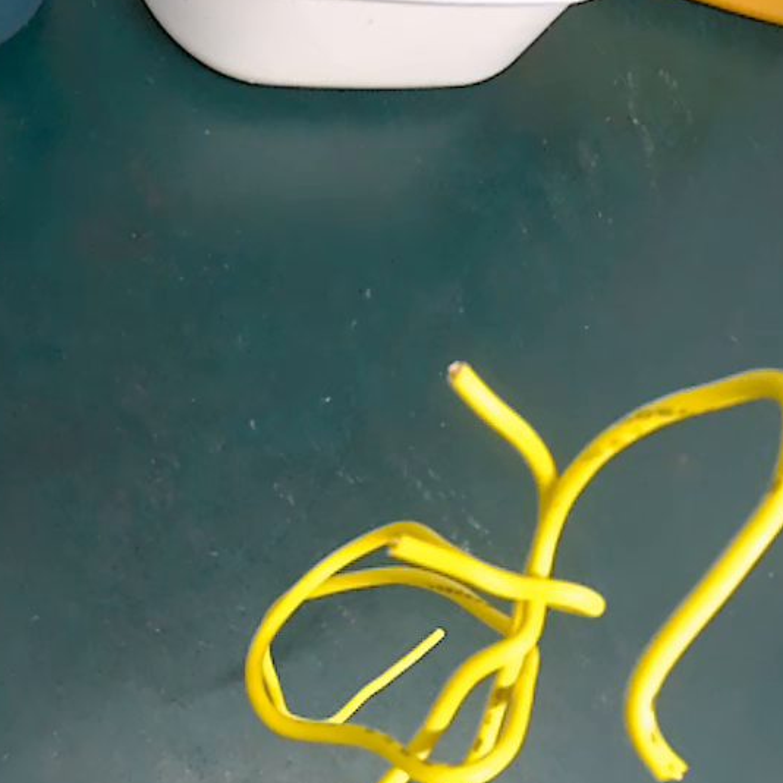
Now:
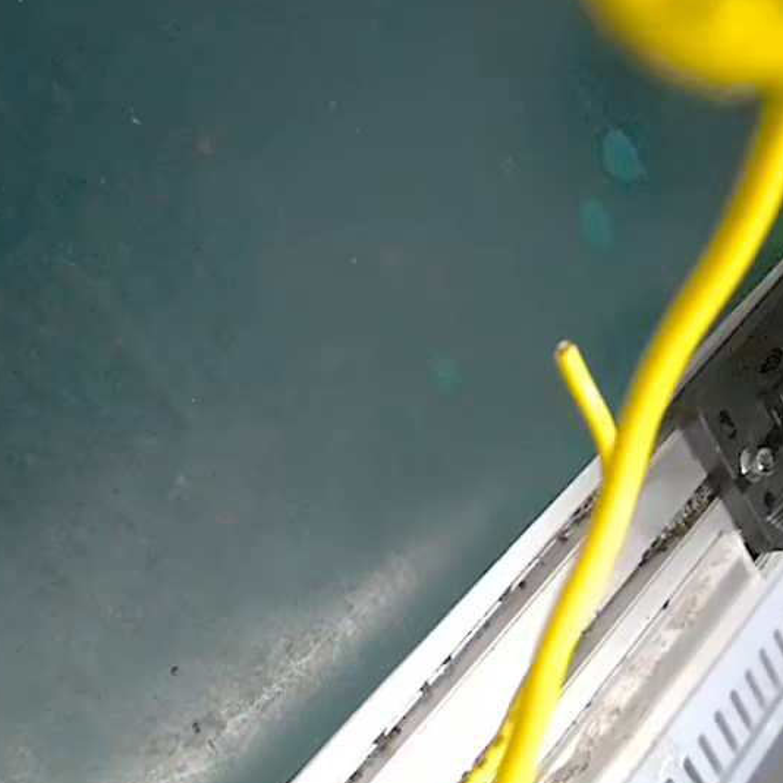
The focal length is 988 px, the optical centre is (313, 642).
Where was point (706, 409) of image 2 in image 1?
out of view
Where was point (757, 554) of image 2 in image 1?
out of view
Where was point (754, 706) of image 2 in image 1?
out of view
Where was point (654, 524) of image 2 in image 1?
out of view
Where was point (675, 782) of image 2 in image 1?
out of view
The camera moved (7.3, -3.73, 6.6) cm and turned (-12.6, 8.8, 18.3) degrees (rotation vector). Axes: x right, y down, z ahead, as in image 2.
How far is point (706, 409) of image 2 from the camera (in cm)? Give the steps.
Match in image 1: out of view, so can't triangulate
Estimated depth ≈ 35.9 cm
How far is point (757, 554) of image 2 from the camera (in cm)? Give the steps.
Match in image 1: out of view, so can't triangulate
Estimated depth ≈ 38.0 cm
